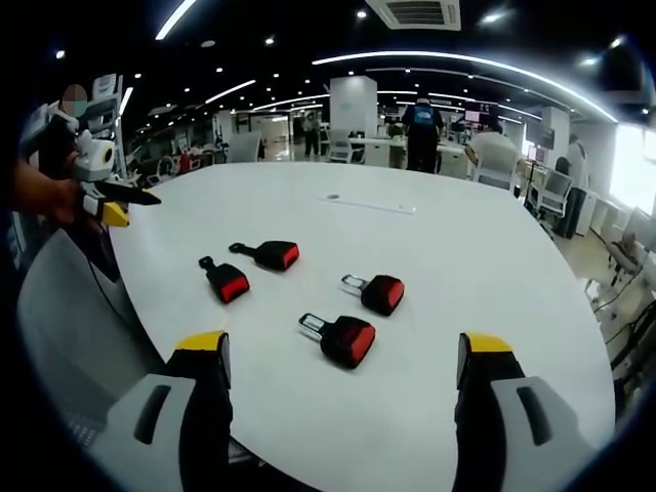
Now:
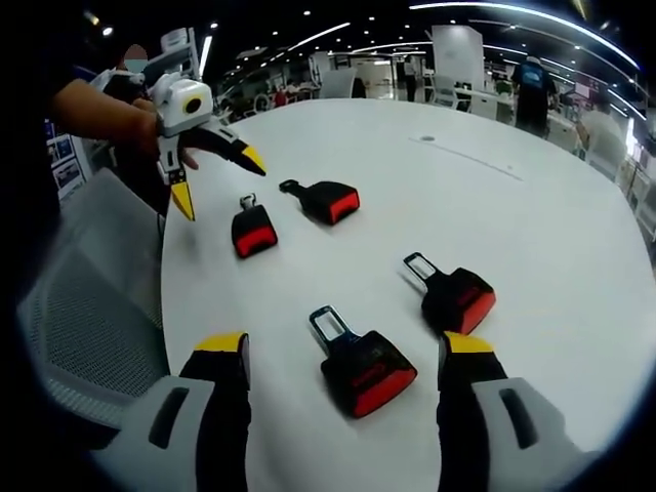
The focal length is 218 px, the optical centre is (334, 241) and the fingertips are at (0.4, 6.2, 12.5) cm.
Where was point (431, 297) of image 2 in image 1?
[365, 293]
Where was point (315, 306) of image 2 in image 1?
[298, 317]
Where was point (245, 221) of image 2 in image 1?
[220, 276]
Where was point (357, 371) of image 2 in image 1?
[343, 334]
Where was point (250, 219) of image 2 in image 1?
[223, 274]
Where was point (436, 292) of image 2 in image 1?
[367, 289]
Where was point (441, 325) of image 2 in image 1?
[377, 307]
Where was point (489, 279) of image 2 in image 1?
[397, 279]
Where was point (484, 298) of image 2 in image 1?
[396, 285]
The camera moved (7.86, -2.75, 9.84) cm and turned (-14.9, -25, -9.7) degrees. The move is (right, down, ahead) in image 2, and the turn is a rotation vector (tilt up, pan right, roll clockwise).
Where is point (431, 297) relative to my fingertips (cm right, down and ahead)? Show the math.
Same point in image 1: (365, 293)
Lens distortion: small
With the camera's turn undone = (365, 293) rotated by (14.9, 25, 9.7) degrees = (467, 252)
Parallax in y = 252 - 297 = -45 px
Pixels from centre = 252 - 241 = 11 px
Depth = (focal length * move down - pixels from centre * move ahead) / parallax = (218 * (-2.75) - 11 * 9.84) / (-45) = (-599.5 - 108.24) / (-45) = -707.74 / (-45) = 15.7 cm
Right of the camera ≈ 7.7 cm
Down from the camera ≈ 4.5 cm
From the fingertips = (right, down, depth) - fingertips = (7.7, 4.5, 15.7) - (0.4, 6.2, 12.5) = (7.3, -1.7, 3.2) cm
Would the fingertips close on that exact spot? no
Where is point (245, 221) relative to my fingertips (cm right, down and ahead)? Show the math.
Same point in image 1: (220, 276)
Lens distortion: too large to triangulate
Estimated depth ≈ 24.5 cm
Right of the camera ≈ -10.7 cm
Down from the camera ≈ -2.4 cm
From the fingertips = (right, down, depth) - fingertips = (-10.7, -2.4, 24.5) - (0.4, 6.2, 12.5) = (-11.1, -8.6, 12.0) cm
Would the fingertips close on that exact spot? no
